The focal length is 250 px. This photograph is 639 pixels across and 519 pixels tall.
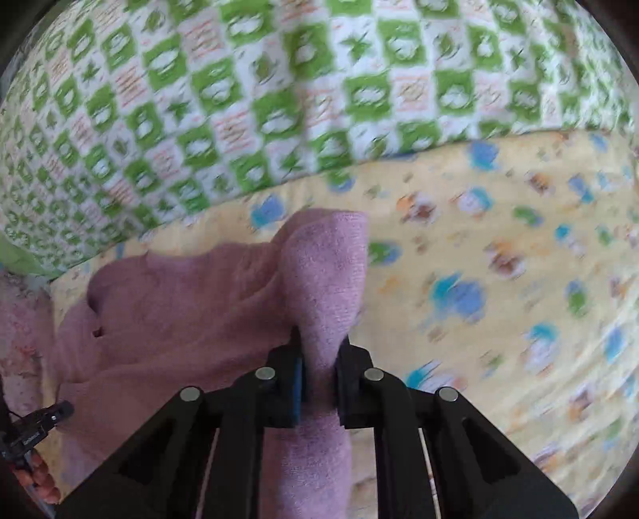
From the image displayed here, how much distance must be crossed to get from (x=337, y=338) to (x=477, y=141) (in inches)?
8.29

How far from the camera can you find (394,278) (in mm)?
150

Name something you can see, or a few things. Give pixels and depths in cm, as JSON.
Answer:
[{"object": "green-and-white checked quilt", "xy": [280, 88], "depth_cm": 15.4}, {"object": "sweater", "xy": [328, 280], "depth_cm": 10.7}]

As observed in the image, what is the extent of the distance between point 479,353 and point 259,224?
0.192 m

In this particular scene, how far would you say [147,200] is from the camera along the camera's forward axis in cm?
22.4

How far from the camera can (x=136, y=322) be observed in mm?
181

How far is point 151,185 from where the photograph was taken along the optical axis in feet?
0.690

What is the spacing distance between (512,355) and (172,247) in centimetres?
30.6

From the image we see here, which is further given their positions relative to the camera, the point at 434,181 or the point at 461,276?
the point at 434,181

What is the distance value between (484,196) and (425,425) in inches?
6.67

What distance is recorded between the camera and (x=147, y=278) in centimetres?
20.4

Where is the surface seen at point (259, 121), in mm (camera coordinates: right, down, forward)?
(-49, -119, 176)

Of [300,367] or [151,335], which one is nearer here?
[300,367]

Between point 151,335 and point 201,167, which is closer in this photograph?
point 151,335

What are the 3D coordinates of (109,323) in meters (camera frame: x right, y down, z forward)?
(-0.224, 0.063, 0.189)

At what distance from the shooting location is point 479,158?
166mm

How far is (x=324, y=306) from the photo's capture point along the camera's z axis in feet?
0.334

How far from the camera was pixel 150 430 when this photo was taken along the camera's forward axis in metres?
0.047
